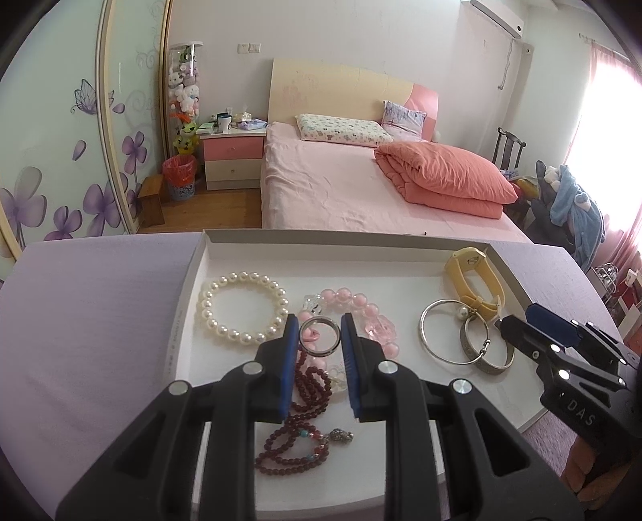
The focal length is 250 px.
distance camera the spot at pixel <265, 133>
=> Roughly 1.49 m
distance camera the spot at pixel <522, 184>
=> Roughly 1.53 m
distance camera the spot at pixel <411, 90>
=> Roughly 1.64 m
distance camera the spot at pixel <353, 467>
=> Roughly 0.11 m
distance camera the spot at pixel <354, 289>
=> Roughly 0.22 m
